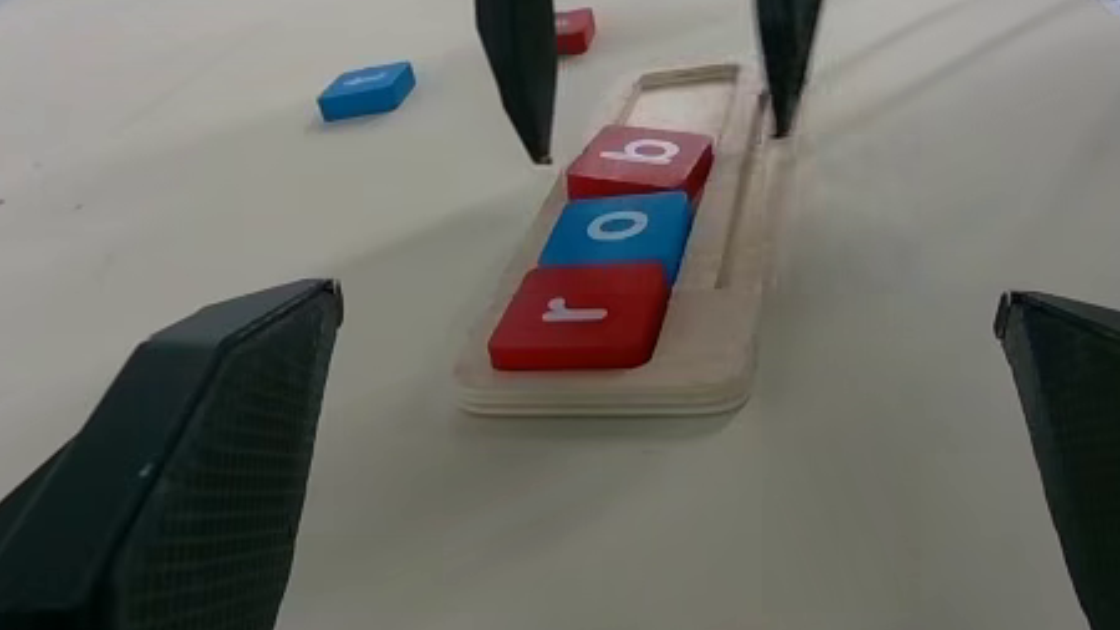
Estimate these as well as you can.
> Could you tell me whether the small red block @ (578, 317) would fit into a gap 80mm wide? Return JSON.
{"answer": true}
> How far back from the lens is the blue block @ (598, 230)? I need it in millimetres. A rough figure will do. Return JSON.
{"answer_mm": 228}
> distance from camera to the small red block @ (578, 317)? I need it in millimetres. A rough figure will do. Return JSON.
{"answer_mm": 200}
